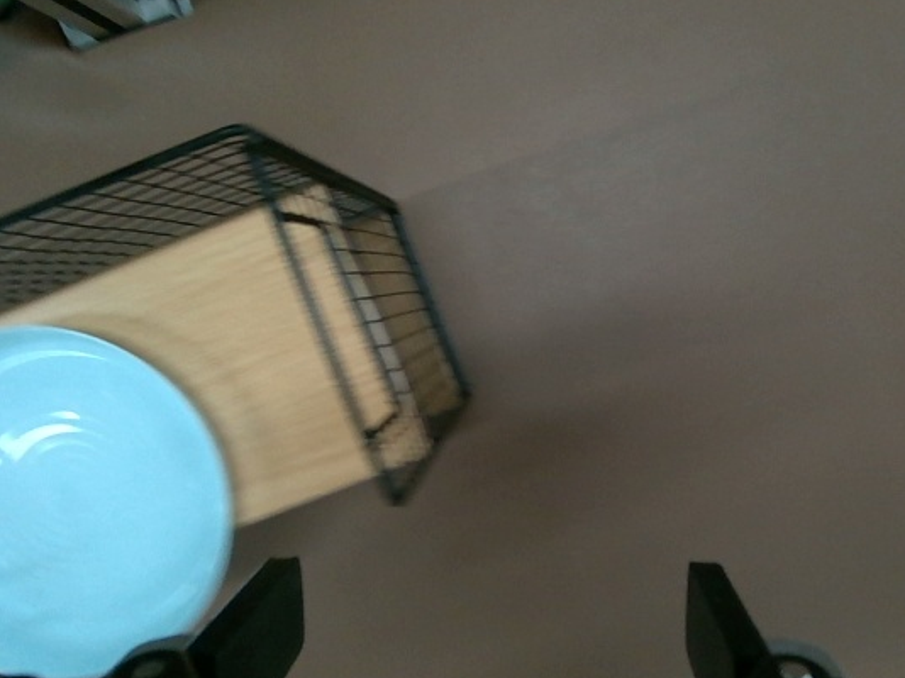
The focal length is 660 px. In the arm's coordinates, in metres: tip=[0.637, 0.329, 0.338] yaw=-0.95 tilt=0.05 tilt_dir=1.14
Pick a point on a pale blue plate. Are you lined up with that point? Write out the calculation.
Pale blue plate: pixel (112, 480)
Where the gripper would land: (537, 384)
Gap right in the picture ≈ -0.219 m
Gap up in the picture ≈ -0.025 m
Picture right, in the arm's axes = (cos(yaw), sin(yaw)) = (cos(-0.95), sin(-0.95)) = (0.582, -0.813)
Picture up, in the arm's axes = (-sin(yaw), cos(yaw)) = (0.813, 0.582)
Move = gap right · picture right + gap up · picture up = -0.219 · (0.582, -0.813) + (-0.025) · (0.813, 0.582) = (-0.148, 0.163) m
Target = tip + move = (0.637, 0.329) + (-0.148, 0.163) = (0.489, 0.492) m
Length of the move = √((-0.148)² + 0.163²) = 0.220 m
Lined up (within 0.02 m)? 0.220 ≥ 0.02, so no
